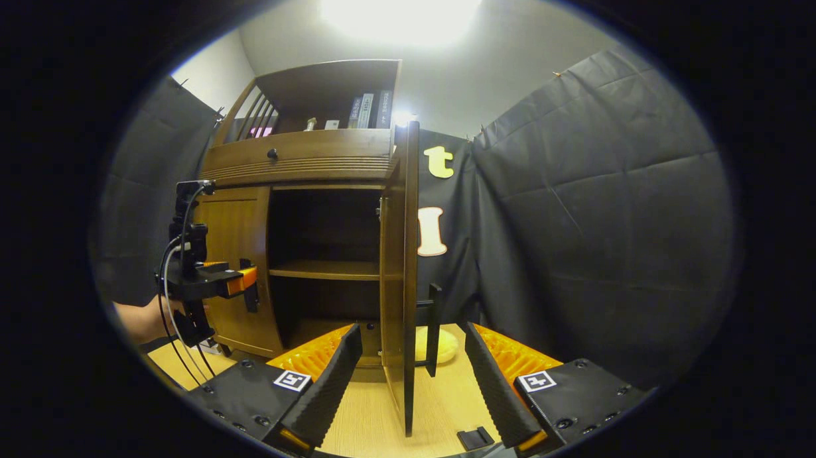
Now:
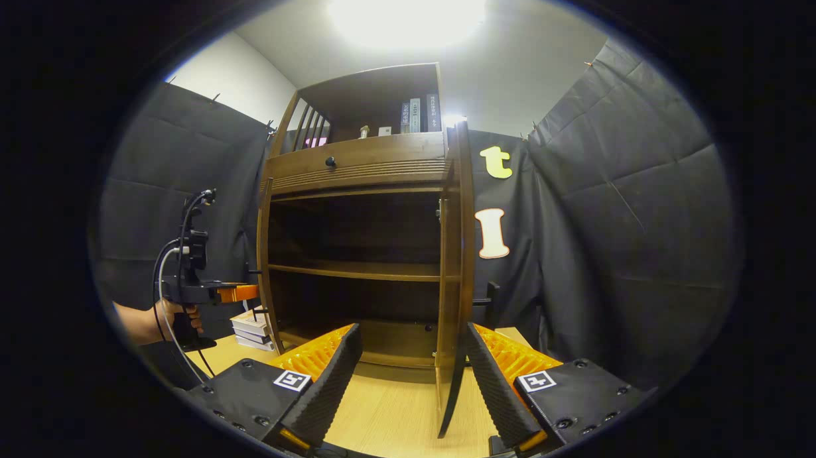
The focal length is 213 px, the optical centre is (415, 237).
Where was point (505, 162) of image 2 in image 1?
[448, 162]
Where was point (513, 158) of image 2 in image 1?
[456, 159]
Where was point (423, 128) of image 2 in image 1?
[371, 124]
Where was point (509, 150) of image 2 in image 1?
[453, 150]
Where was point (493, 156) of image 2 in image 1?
[436, 156]
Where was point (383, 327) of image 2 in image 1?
hidden
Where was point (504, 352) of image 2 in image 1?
on the gripper
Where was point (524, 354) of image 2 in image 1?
on the gripper
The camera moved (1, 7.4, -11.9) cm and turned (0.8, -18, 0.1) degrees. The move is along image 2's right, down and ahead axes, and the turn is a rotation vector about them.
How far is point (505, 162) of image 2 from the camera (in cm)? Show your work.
In image 1: (448, 162)
Lens distortion: too large to triangulate
Estimated depth ≈ 123.8 cm
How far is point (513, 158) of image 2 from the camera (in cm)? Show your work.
In image 1: (456, 159)
Lens distortion: too large to triangulate
Estimated depth ≈ 122.5 cm
